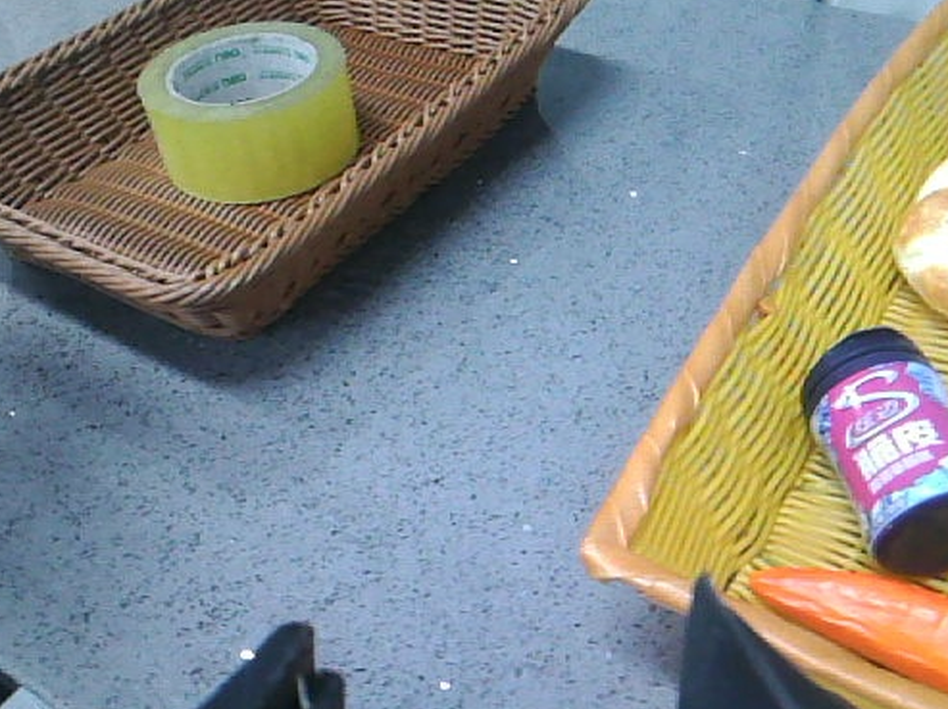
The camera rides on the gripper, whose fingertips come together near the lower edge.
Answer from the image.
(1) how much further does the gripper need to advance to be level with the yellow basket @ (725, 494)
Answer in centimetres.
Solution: 20.6 centimetres more.
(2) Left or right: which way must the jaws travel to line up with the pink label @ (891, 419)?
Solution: I'm going with right.
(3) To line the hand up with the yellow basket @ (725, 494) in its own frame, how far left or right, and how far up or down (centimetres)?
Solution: The gripper should go 8.0 centimetres right and 6.9 centimetres down.
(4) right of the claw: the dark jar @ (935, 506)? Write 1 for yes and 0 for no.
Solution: 1
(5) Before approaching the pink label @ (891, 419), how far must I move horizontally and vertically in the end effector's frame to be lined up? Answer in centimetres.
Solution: The in-plane displacement from the gripper axis to the pink label @ (891, 419) amounts to 13.4 centimetres right and 4.2 centimetres down.
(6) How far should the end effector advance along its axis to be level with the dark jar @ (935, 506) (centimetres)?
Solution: Approximately 17.8 centimetres.
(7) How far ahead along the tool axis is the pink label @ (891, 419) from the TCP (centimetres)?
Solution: It's 20.9 centimetres.
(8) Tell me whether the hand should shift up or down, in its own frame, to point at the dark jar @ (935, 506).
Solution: To aim directly at the dark jar @ (935, 506), the end effector must shift, in its own frame, down.
